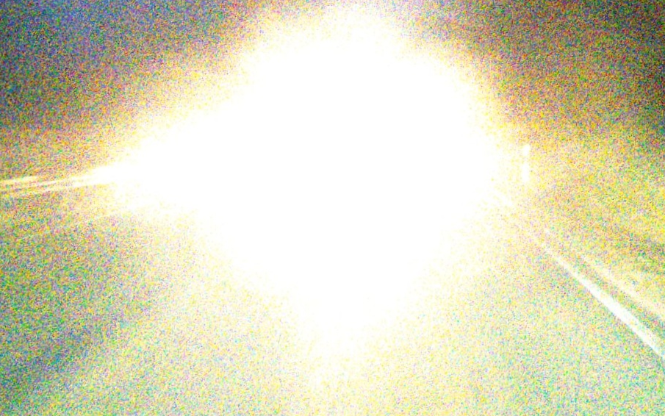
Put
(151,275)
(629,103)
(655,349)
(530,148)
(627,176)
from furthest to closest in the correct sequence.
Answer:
(629,103) > (530,148) > (627,176) > (151,275) > (655,349)

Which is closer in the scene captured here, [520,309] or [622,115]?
[520,309]

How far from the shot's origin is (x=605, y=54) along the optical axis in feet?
131

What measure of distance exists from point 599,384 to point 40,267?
761 cm

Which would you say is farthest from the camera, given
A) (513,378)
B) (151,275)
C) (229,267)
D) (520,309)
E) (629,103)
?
(629,103)

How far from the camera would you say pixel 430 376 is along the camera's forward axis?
7.56 metres

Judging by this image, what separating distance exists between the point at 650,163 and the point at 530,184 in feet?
18.4

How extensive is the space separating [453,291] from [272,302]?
1.75m

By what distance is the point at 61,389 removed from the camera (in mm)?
6893

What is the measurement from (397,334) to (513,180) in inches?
779

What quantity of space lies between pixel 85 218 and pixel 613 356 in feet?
44.1

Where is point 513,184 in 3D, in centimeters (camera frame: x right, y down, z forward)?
(428, -52, 2788)

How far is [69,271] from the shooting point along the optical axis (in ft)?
41.6

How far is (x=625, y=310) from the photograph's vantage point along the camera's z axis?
9872 mm

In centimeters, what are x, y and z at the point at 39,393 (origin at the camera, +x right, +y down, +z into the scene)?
(-163, 98, 684)

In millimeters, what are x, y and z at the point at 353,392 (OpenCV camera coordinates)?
(125, 1020, 6994)

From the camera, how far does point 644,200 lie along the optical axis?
18.3 meters

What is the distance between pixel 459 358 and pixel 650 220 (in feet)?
31.8

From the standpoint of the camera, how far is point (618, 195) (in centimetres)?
1999

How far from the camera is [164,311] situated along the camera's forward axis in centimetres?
998

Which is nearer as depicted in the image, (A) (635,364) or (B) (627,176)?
(A) (635,364)

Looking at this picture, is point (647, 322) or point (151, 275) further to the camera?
point (151, 275)

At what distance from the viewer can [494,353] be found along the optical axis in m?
7.89
